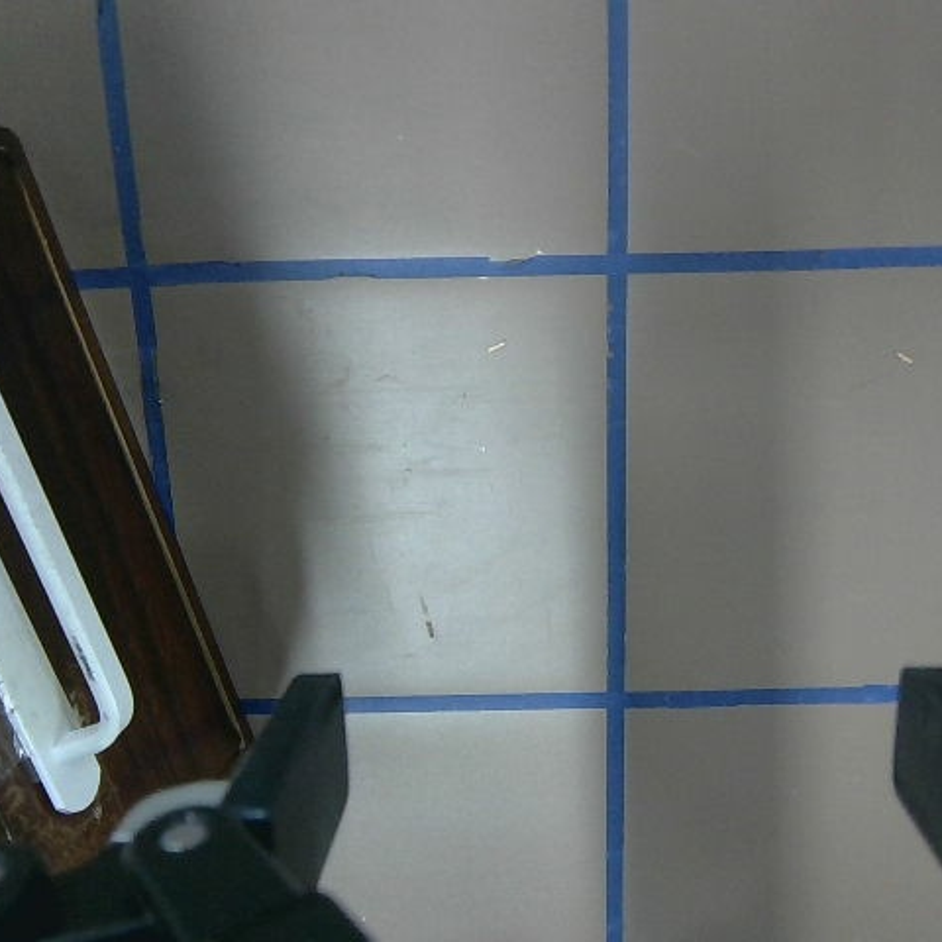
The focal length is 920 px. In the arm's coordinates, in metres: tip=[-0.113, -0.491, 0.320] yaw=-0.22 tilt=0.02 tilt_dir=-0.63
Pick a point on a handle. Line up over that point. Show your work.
Handle: at (59, 746)
Spot straight below the gripper: (580, 413)
Gap right in the picture ≈ -0.193 m
Gap up in the picture ≈ -0.092 m
Picture right, in the arm's axes = (cos(yaw), sin(yaw)) = (cos(-0.22), sin(-0.22)) = (0.976, -0.218)
Picture up, in the arm's axes = (-sin(yaw), cos(yaw)) = (0.218, 0.976)
Move = gap right · picture right + gap up · picture up = -0.193 · (0.976, -0.218) + (-0.092) · (0.218, 0.976) = (-0.208, -0.048) m
New position = tip + move = (-0.113, -0.491) + (-0.208, -0.048) = (-0.321, -0.539) m
Length of the move = √((-0.208)² + (-0.048)²) = 0.213 m
Lined up before moving (within 0.02 m)? 0.213 ≥ 0.02, so no
